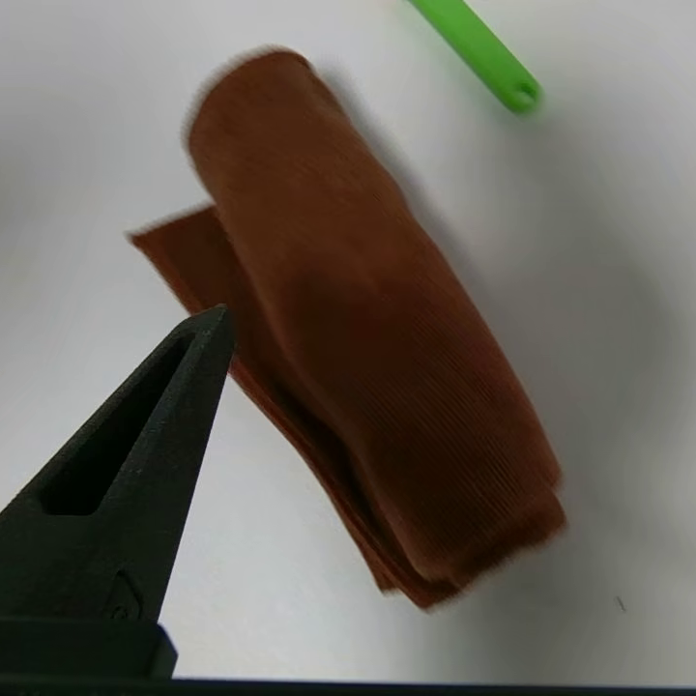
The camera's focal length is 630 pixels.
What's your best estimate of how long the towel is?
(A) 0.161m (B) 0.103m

A

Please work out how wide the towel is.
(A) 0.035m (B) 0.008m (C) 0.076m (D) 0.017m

C

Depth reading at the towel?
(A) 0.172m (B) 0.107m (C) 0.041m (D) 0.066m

A

